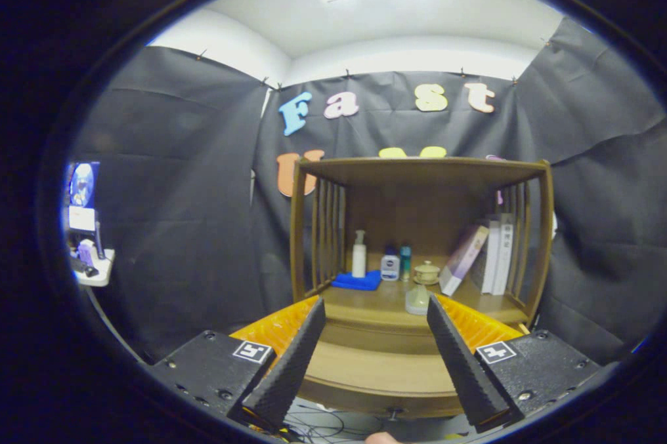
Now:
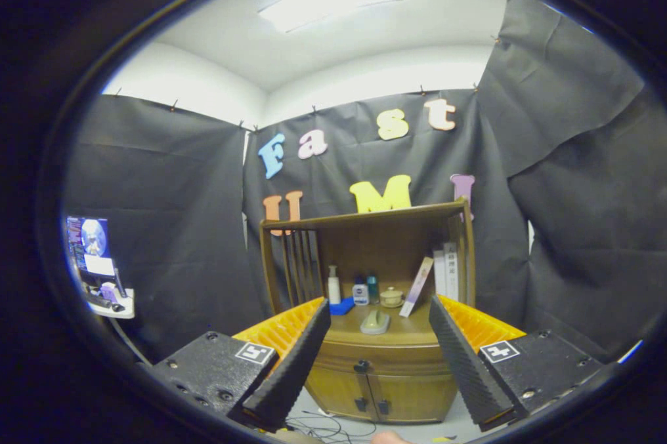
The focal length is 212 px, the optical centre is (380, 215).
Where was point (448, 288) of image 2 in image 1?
[499, 264]
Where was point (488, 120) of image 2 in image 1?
[524, 112]
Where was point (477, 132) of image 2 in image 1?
[513, 120]
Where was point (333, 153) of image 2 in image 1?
[363, 117]
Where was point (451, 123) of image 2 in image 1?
[490, 107]
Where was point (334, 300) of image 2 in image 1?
[358, 273]
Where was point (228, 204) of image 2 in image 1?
[237, 159]
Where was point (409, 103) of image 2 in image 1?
[450, 81]
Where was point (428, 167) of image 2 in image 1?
[464, 144]
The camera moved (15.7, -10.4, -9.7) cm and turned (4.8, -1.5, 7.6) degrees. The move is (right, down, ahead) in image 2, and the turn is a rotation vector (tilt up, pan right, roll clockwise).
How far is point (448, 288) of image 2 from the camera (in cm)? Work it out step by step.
Match in image 1: (499, 264)
Lens distortion: too large to triangulate
Estimated depth ≈ 56.7 cm
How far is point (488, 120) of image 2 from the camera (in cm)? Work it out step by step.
Match in image 1: (524, 112)
Lens distortion: too large to triangulate
Estimated depth ≈ 105.1 cm
